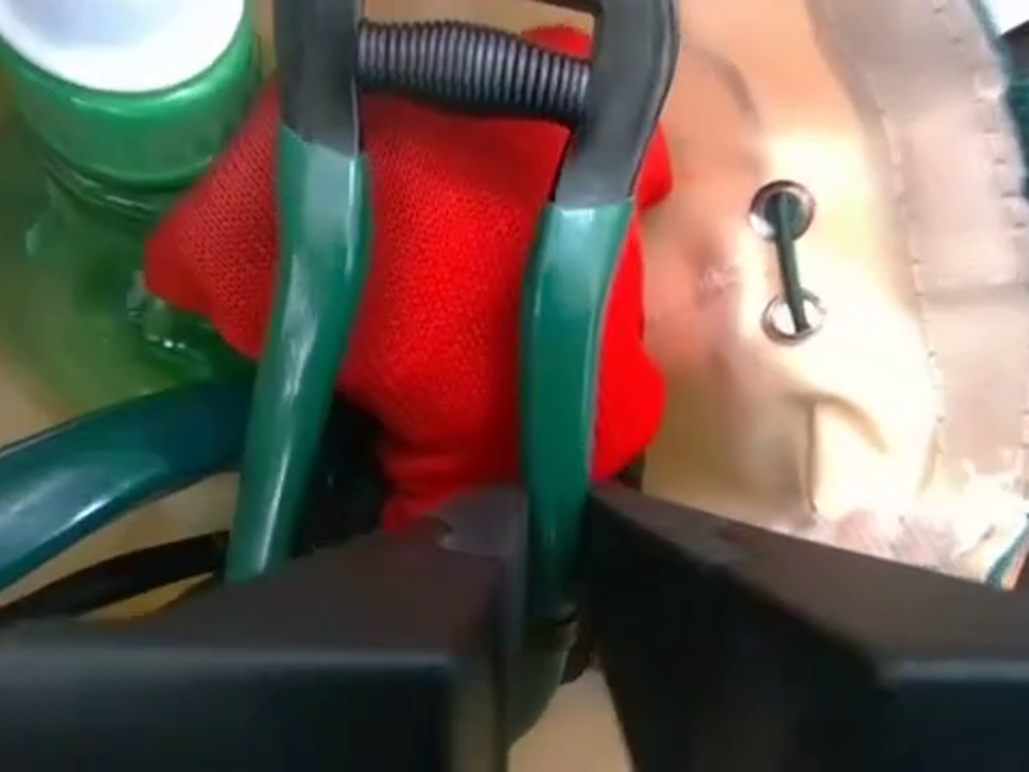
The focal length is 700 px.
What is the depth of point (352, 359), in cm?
9.3
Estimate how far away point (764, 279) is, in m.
0.12
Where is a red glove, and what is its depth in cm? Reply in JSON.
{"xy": [466, 170], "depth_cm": 9.2}
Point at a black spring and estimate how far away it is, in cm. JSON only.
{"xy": [459, 65], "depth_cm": 7.9}
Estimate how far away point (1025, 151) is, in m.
0.09
